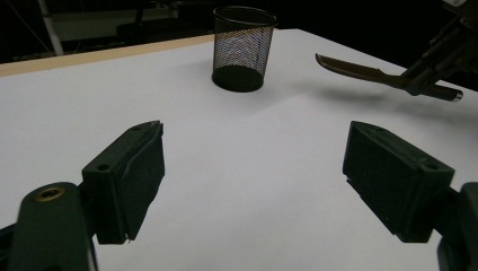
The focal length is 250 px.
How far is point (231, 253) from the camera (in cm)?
17.8
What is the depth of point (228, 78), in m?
0.354
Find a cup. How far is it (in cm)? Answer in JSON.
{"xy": [245, 24], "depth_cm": 30.0}
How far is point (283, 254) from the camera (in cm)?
18.2
